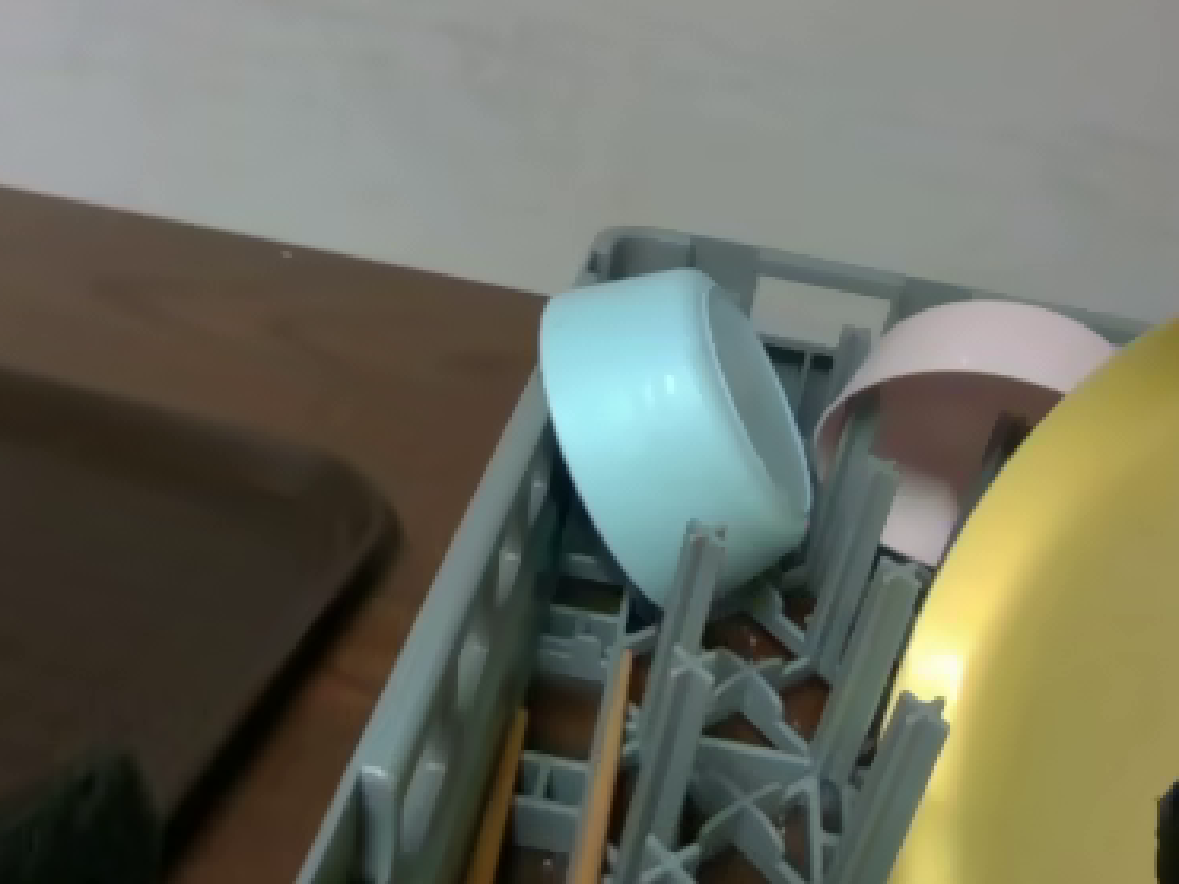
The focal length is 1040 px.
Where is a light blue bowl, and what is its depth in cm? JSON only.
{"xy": [675, 430], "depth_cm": 29.8}
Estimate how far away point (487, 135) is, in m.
0.56
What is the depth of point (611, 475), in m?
0.30
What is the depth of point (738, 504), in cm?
30.2
